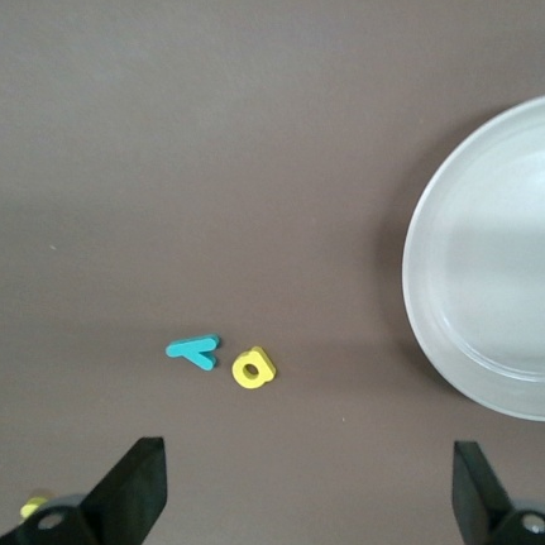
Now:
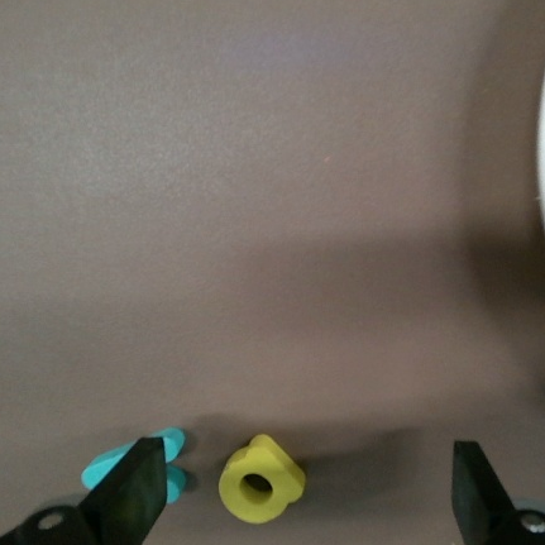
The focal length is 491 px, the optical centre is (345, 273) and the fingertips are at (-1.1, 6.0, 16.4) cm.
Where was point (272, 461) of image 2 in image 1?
[260, 359]
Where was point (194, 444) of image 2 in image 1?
[222, 343]
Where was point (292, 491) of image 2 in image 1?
[268, 375]
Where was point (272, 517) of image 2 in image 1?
[257, 386]
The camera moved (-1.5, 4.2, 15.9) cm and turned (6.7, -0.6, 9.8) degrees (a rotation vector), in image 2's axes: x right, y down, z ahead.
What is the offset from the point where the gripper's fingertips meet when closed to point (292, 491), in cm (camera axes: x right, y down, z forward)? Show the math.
In image 1: (268, 375)
Lens distortion: small
Without the rotation = (268, 375) rotated by (-6.7, 0.6, -9.8) degrees = (295, 448)
Disparity in y = 448 - 491 = -43 px
Pixels from centre = 448 - 273 = 175 px
Depth = (focal length × move down - pixels from centre × move ahead) / disparity = (491 × 4.2 - 175 × 15.9) / (-43) = (2062.2 - 2782.5) / (-43) = -720.3 / (-43) = 16.8 cm
Right of the camera = (x - centre x) × depth / focal length = (292 - 345) × 16.8 / 491 = -1.8 cm
Down from the camera = (y - centre y) × depth / focal length = (491 - 273) × 16.8 / 491 = 7.5 cm
Offset = (right, down, depth) - fingertips = (-1.8, 7.5, 16.8) - (-1.1, 6.0, 16.4) = (-0.7, 1.5, 0.4) cm
Between the fingers? maybe
